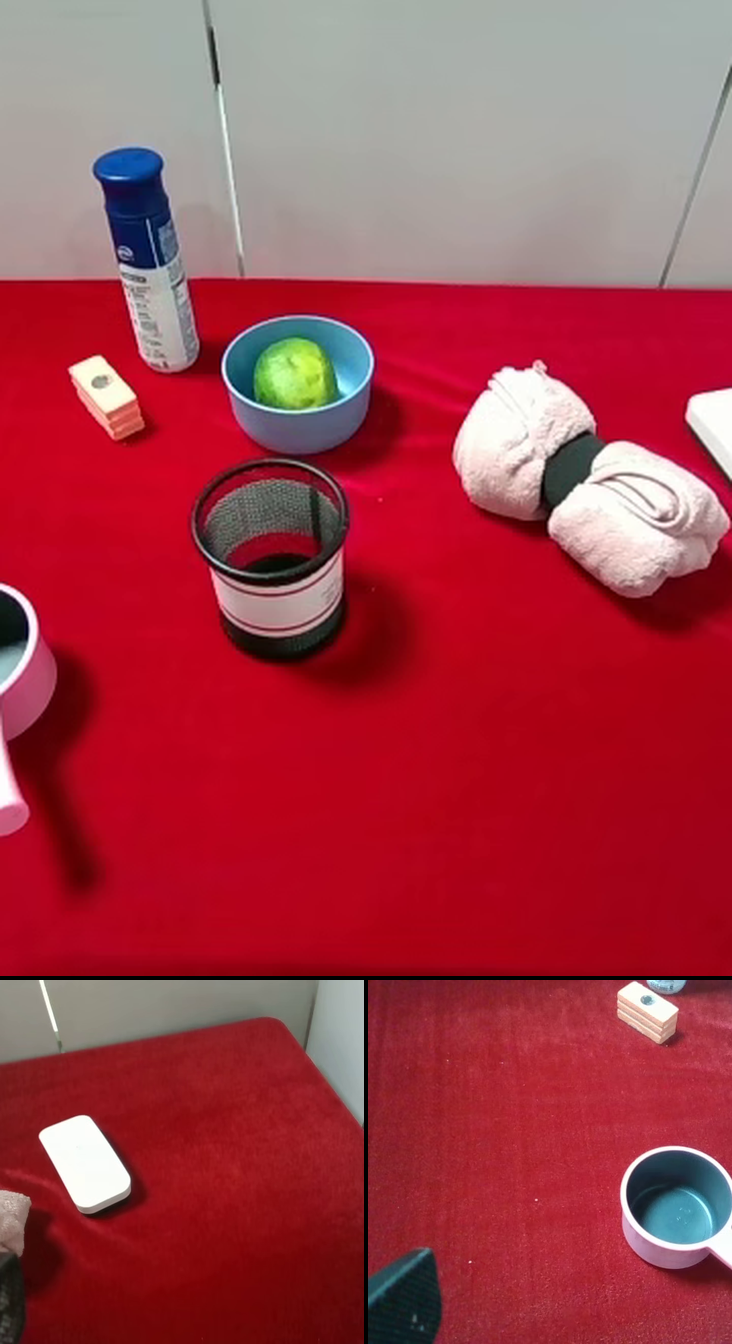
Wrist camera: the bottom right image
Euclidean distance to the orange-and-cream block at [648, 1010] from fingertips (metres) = 0.409
